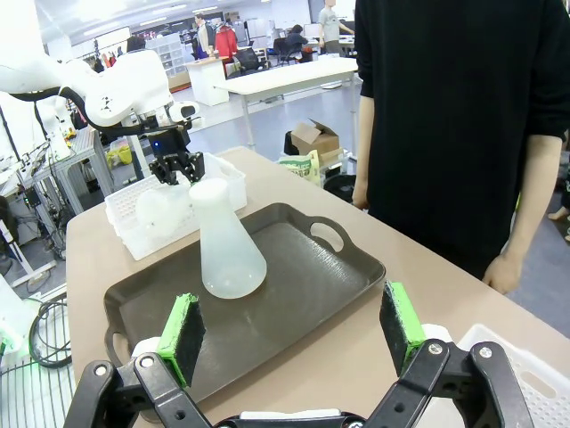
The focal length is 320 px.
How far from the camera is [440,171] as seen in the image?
1.582 ft

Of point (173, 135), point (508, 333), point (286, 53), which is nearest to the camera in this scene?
point (508, 333)

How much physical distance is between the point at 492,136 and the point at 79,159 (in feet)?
7.490

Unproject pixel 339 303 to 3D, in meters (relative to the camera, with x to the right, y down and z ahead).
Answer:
(0.077, 0.116, 0.448)

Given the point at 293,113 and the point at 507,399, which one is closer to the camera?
the point at 507,399

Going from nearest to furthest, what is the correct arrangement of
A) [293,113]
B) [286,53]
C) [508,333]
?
[508,333] → [293,113] → [286,53]

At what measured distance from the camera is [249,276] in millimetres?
471

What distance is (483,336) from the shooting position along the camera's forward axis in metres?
0.291

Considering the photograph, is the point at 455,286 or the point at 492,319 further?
the point at 455,286

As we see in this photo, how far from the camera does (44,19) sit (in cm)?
320.7

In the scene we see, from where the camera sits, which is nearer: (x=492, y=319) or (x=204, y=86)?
(x=492, y=319)

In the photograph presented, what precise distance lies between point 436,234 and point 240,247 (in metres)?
0.356

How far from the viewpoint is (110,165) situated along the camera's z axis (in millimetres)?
3499

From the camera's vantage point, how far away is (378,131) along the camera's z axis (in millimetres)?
566

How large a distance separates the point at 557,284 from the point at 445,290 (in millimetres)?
1548

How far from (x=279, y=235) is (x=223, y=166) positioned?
0.816 feet

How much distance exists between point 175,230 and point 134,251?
9.3 centimetres

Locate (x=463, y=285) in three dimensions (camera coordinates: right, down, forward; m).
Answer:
(0.272, 0.096, 0.436)

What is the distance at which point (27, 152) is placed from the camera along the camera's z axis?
1.987 metres

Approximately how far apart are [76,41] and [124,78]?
6.674 meters

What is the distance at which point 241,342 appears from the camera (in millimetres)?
413

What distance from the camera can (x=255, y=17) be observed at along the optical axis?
5.594 m

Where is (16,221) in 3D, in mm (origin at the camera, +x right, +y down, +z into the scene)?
(-2500, -10, 2248)
